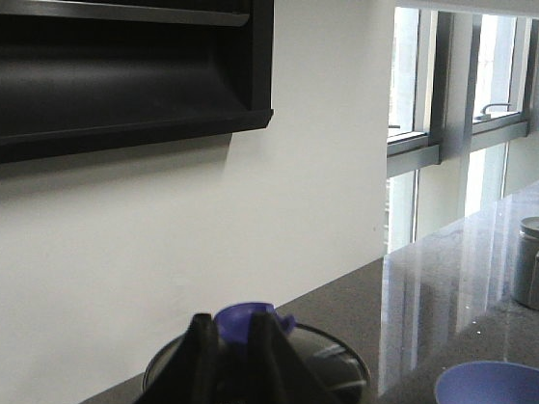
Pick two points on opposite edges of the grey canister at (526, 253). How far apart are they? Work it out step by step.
True size ≈ 13.1 cm
Edges: (526, 218), (526, 305)
Size in the image = 305 − 218 = 87 px
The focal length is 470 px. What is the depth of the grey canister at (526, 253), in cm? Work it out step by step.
Depth = focal length × true size / size in the image = 470 × 13.1 / 87 = 70.8 cm
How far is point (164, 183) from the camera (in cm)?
56.2
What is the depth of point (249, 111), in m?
0.55
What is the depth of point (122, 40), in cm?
46.3
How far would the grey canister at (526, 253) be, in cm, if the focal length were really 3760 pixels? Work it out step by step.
Depth = focal length × true size / size in the image = 3760 × 13.1 / 87 = 566.2 cm
